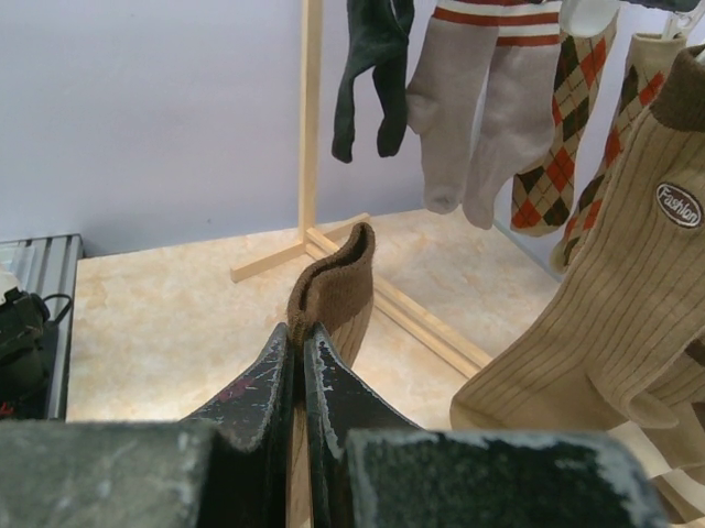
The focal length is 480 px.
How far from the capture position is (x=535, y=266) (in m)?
0.802

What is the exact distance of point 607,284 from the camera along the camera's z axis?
0.256m

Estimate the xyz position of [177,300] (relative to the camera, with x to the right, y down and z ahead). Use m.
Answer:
(-0.244, 0.052, 0.648)

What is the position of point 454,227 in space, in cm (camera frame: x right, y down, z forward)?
(18.1, -6.6, 87.4)

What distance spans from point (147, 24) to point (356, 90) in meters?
0.325

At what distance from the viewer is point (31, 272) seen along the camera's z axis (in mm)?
658

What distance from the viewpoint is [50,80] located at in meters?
0.602

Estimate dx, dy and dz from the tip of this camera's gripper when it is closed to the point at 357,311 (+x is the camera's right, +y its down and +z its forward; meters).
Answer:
(0.017, -0.005, 0.018)

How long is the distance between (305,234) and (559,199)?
1.173 feet

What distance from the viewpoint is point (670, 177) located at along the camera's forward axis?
0.708 feet

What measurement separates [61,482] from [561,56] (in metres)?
0.596

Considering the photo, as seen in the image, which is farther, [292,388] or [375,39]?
[375,39]

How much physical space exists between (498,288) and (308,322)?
653 millimetres

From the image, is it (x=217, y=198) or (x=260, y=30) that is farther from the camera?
(x=217, y=198)

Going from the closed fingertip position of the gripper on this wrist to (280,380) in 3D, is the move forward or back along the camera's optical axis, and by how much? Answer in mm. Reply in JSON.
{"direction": "back", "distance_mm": 50}

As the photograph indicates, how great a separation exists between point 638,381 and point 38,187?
76.9 centimetres

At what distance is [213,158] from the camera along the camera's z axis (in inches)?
29.60

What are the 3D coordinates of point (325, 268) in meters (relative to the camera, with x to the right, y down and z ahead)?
(-0.009, 0.002, 0.152)

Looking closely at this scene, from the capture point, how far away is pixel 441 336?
0.603 m

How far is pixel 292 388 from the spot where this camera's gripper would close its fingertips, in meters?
0.044

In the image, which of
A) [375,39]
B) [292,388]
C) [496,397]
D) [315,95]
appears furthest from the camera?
[315,95]

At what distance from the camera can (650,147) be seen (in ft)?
0.701

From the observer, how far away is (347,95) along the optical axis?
1.577 ft

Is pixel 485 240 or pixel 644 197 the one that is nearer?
pixel 644 197

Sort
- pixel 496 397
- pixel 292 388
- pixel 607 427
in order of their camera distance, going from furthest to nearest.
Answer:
pixel 496 397 > pixel 607 427 > pixel 292 388

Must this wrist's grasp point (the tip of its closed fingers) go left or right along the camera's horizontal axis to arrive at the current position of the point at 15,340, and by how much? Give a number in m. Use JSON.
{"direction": "left", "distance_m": 0.311}

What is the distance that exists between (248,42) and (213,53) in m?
0.052
